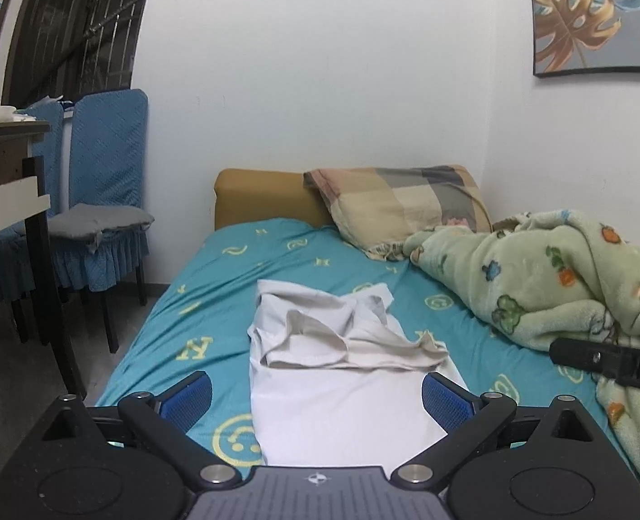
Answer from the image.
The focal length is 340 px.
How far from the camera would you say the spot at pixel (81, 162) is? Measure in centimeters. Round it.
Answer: 110 cm
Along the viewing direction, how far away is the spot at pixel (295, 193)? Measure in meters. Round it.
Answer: 1.19 m
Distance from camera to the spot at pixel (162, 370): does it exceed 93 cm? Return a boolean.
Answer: false
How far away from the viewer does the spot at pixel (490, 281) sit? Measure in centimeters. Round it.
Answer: 64 cm
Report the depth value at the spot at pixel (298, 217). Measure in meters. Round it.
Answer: 1.19 m
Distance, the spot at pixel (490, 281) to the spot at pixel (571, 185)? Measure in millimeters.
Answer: 608 mm
